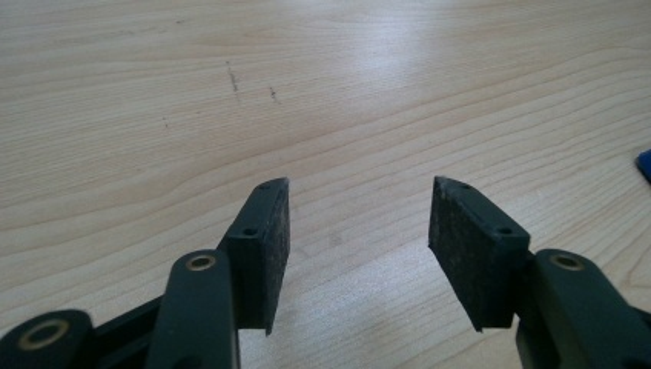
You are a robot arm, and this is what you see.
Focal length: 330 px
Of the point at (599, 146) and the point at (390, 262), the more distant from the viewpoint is the point at (599, 146).
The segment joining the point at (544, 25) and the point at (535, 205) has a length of 7.1 inches.
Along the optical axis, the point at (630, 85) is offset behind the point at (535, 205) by 2.3 inches.
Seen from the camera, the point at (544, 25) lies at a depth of 10.5 inches.
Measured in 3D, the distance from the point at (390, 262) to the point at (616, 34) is 11.0 inches.
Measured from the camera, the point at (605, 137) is 7.9 inches away.
